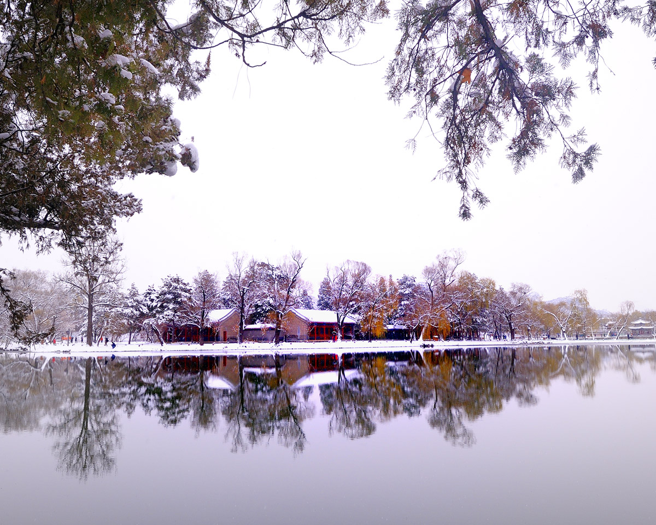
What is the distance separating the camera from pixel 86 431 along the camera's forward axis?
806 cm

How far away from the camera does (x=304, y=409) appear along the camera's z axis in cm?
990

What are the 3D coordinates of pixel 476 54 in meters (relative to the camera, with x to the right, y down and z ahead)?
(1.42, -1.98, 4.09)

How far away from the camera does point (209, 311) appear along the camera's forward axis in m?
50.7

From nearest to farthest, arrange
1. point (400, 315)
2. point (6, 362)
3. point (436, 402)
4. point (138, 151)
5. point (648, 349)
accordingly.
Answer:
point (138, 151) → point (436, 402) → point (6, 362) → point (648, 349) → point (400, 315)

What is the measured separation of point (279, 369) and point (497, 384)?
10.4m

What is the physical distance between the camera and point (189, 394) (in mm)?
12359

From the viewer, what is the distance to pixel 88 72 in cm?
327

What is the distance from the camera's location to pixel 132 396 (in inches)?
484

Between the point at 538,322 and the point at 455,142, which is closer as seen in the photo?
the point at 455,142

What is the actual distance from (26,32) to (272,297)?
150 ft

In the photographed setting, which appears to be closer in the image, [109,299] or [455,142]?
[455,142]

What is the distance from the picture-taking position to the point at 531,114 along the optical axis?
4.21m

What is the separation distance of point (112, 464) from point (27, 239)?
474 cm

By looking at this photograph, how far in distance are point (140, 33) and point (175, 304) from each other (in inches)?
1803

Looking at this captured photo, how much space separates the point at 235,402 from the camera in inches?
426

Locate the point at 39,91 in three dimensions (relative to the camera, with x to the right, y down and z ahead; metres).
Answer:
(-2.18, -1.29, 3.23)

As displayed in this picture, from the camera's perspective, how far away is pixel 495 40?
4000mm

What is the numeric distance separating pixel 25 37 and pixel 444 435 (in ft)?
25.2

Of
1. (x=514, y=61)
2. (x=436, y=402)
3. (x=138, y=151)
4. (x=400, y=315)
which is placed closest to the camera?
(x=514, y=61)

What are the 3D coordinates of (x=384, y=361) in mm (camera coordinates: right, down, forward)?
(3280, 5776, 25078)

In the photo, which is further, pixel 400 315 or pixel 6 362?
pixel 400 315

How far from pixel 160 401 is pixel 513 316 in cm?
6377
